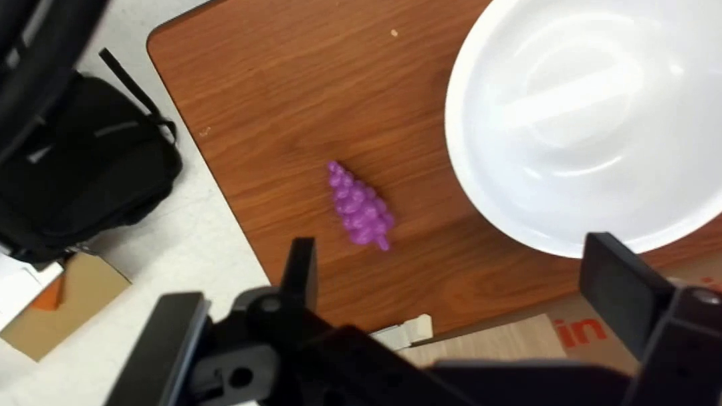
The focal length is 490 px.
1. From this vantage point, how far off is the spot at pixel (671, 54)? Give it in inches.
about 12.9 in
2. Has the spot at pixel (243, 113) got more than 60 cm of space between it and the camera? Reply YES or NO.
NO
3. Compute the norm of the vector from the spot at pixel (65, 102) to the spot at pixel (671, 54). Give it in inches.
about 44.3 in
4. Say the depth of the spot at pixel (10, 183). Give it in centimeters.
about 94.7 cm
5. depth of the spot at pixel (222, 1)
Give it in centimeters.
about 37.4 cm
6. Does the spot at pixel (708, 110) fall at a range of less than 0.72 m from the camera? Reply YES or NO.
YES
